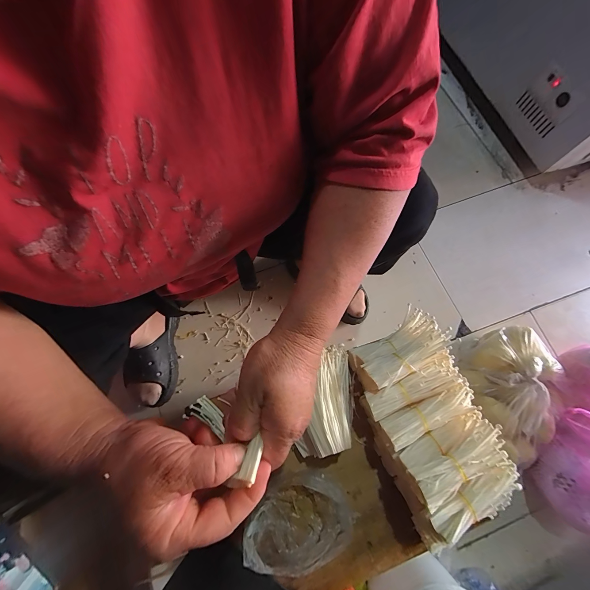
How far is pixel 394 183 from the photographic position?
222 millimetres

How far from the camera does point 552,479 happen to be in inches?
21.53

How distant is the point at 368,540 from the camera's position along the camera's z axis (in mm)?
353

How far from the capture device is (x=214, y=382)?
2.147ft

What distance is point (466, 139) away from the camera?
955mm

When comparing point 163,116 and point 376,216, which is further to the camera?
point 376,216

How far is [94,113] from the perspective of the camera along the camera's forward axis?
14.7 centimetres

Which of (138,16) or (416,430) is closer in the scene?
(138,16)

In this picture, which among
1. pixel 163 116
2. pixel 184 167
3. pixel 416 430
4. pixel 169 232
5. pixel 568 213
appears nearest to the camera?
pixel 163 116

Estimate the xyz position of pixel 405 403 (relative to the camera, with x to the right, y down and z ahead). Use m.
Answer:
(0.138, 0.136, 0.336)

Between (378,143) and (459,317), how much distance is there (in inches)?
26.18

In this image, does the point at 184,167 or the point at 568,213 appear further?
the point at 568,213

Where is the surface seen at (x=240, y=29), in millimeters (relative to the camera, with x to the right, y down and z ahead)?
(-31, -151, 152)

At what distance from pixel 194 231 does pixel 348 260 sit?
0.133 meters

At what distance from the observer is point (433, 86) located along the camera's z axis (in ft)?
0.648

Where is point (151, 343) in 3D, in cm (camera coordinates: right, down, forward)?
(-32.7, 11.1, 61.0)

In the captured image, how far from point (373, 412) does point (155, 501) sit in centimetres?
24.9

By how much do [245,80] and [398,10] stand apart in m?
0.104

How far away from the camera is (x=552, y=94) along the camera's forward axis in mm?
763

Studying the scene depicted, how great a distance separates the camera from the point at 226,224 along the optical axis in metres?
0.234

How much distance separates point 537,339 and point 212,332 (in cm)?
78.8

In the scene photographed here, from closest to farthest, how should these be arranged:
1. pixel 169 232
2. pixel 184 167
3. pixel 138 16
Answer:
pixel 138 16 → pixel 184 167 → pixel 169 232

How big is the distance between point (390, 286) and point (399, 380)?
463mm
